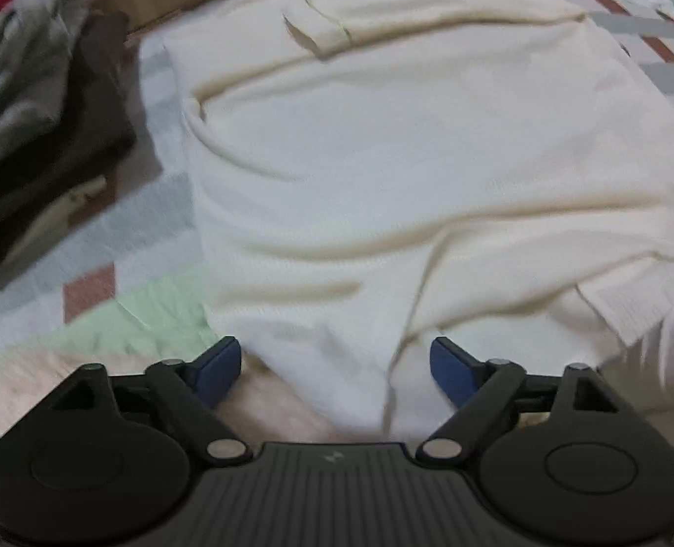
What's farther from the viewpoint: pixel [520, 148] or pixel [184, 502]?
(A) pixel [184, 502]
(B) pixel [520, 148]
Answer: B
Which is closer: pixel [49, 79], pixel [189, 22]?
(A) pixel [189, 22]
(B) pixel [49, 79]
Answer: B
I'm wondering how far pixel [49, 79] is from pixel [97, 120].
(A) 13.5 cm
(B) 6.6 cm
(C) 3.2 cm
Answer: B
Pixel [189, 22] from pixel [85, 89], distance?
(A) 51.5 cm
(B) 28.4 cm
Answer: B
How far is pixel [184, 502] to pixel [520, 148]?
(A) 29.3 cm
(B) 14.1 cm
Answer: A
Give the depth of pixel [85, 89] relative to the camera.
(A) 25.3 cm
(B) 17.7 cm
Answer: A
